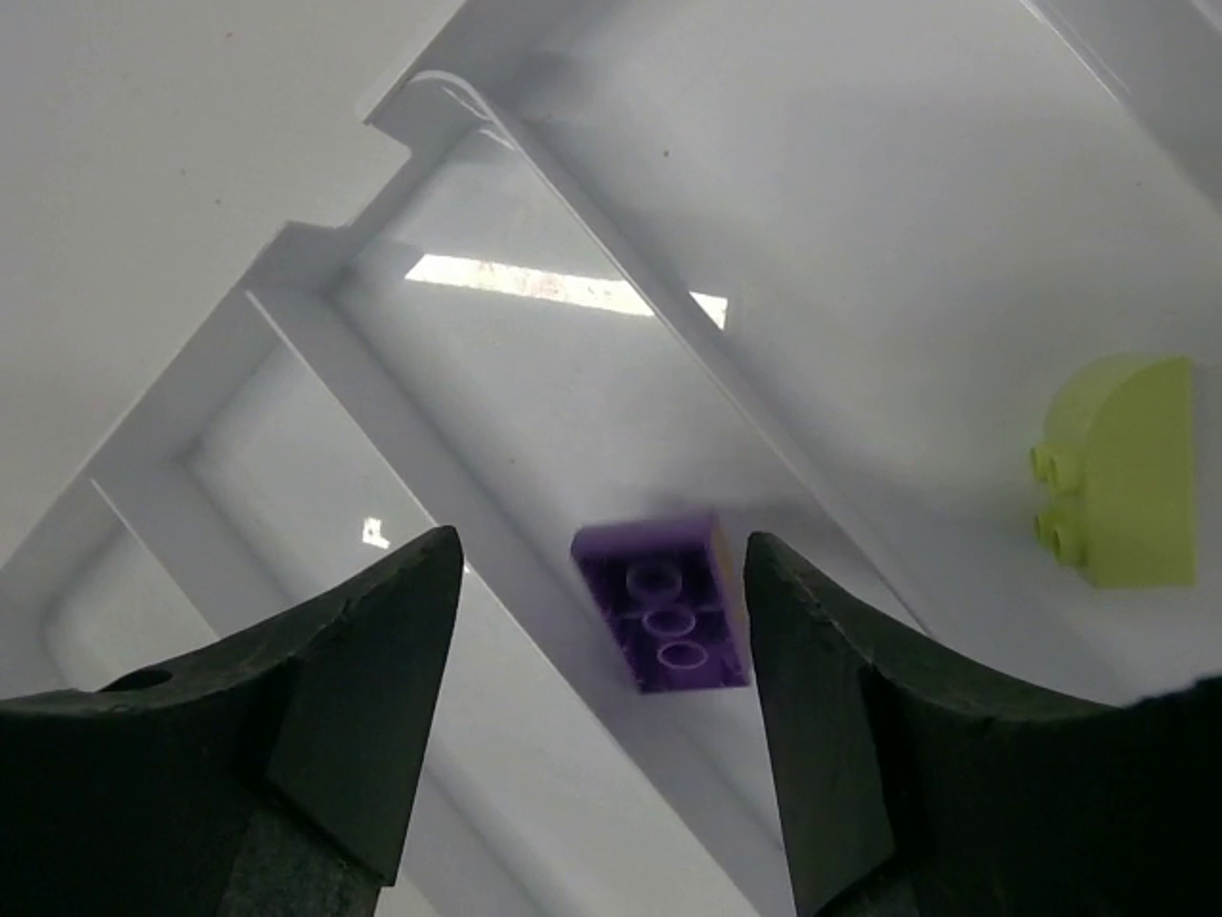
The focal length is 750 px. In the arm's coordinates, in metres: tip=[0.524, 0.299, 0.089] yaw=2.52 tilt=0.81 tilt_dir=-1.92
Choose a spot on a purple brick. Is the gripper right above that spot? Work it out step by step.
Purple brick: at (667, 608)
Going straight down, the gripper lands at: (628, 527)
Gap right in the picture ~ 0.007 m
Gap up in the picture ~ -0.022 m
Picture right, in the arm's axes = (cos(yaw), sin(yaw)) = (cos(2.52), sin(2.52)) = (-0.813, 0.582)
Picture up, in the arm's axes = (-sin(yaw), cos(yaw)) = (-0.582, -0.813)
Move = gap right * picture right + gap up * picture up = 0.007 * (-0.813, 0.582) + (-0.022) * (-0.582, -0.813) = (0.007, 0.022) m
Goal = tip + move = (0.524, 0.299) + (0.007, 0.022) = (0.531, 0.321) m
Length of the move = sqrt(0.007**2 + 0.022**2) = 0.023 m
Lined up (within 0.02 m)? 0.023 >= 0.02, so no
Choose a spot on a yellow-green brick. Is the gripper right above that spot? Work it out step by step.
Yellow-green brick: at (1117, 469)
Going straight down, the gripper lands at: (628, 527)
Gap right in the picture ~ 0.101 m
Gap up in the picture ~ 0.016 m
Picture right, in the arm's axes = (cos(yaw), sin(yaw)) = (cos(2.52), sin(2.52)) = (-0.813, 0.582)
Picture up, in the arm's axes = (-sin(yaw), cos(yaw)) = (-0.582, -0.813)
Move = gap right * picture right + gap up * picture up = 0.101 * (-0.813, 0.582) + 0.016 * (-0.582, -0.813) = (-0.091, 0.046) m
Goal = tip + move = (0.524, 0.299) + (-0.091, 0.046) = (0.433, 0.345) m
Length of the move = sqrt((-0.091)**2 + 0.046**2) = 0.102 m
Lined up (within 0.02 m)? 0.102 >= 0.02, so no
